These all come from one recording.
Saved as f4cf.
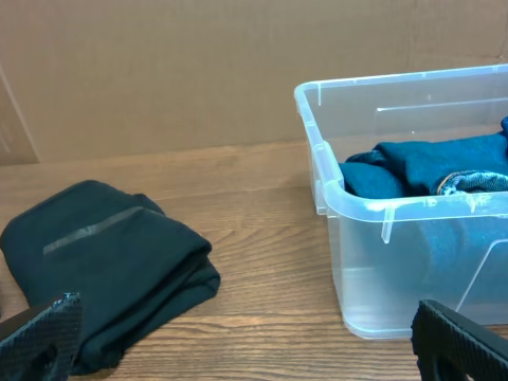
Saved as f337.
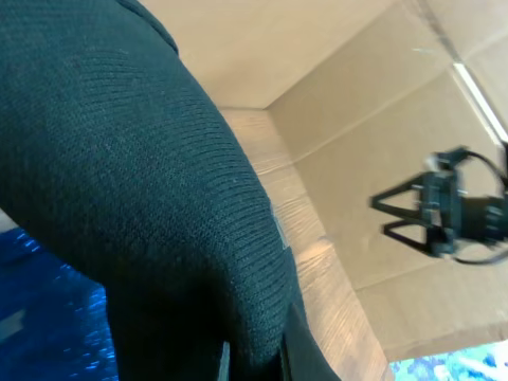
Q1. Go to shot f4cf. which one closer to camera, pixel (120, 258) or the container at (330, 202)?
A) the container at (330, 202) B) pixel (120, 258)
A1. A)

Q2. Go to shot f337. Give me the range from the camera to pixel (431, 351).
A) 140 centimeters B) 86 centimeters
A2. B)

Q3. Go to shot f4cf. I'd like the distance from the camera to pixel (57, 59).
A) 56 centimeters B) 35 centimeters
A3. A)

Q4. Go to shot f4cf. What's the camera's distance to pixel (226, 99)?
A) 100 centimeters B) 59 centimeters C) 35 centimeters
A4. B)

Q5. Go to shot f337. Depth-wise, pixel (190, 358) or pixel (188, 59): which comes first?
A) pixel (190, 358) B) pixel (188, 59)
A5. A)

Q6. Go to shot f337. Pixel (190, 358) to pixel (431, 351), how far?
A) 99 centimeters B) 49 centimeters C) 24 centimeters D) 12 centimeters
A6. A)

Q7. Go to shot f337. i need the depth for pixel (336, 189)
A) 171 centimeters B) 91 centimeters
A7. B)

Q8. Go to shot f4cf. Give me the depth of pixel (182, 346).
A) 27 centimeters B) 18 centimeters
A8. A)

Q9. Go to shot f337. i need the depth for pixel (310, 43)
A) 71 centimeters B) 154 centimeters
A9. A)

